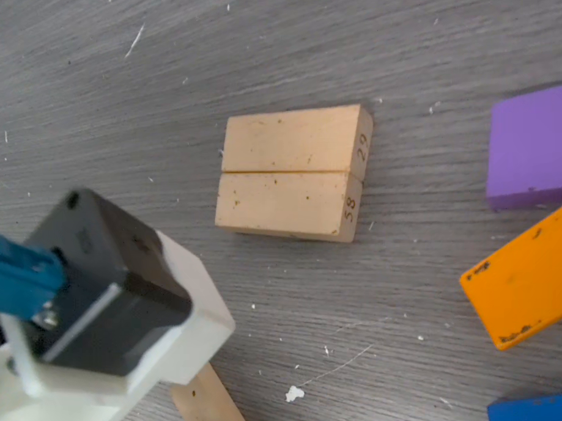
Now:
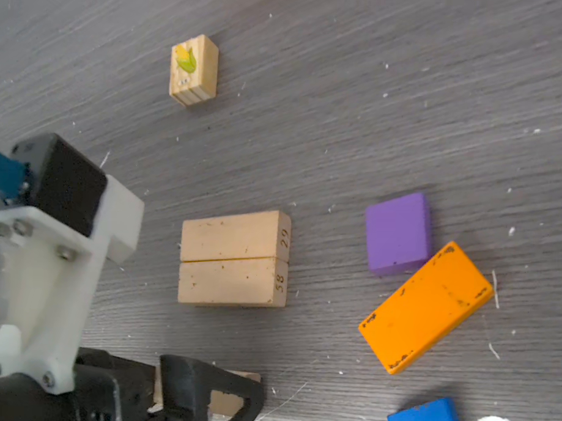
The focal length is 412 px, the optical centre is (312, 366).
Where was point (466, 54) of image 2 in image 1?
out of view
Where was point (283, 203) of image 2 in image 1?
[364, 98]
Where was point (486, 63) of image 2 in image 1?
out of view
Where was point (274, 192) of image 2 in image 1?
[352, 82]
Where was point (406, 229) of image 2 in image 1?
[555, 139]
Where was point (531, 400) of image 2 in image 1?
out of view
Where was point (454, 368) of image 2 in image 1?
out of view
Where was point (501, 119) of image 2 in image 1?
out of view
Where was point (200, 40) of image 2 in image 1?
out of view
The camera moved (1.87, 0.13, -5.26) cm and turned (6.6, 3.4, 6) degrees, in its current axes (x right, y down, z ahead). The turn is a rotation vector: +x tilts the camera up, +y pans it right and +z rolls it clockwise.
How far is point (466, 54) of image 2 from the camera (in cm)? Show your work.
In image 1: out of view, so can't triangulate
Estimated depth ~ 19.8 cm
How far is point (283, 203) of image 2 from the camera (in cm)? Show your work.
In image 1: (364, 98)
Lens distortion: small, but non-square pixels can throw off triangulation
Estimated depth ~ 24.7 cm
